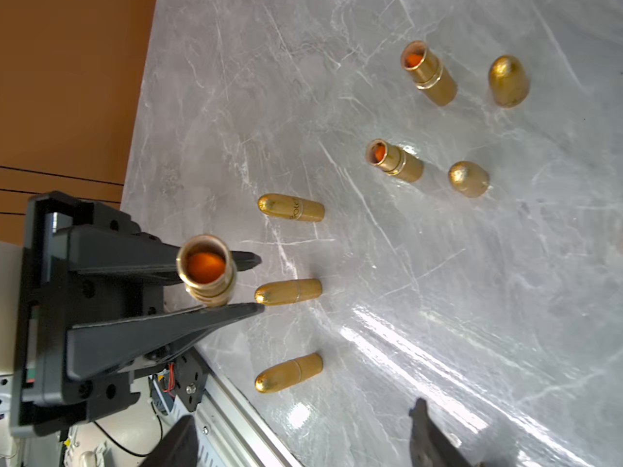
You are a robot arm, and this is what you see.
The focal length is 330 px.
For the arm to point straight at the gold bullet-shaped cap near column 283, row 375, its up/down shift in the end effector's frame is 12.1 centimeters down.
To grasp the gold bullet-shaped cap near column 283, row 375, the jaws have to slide left.
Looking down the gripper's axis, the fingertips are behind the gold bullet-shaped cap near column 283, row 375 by 13.4 centimeters.
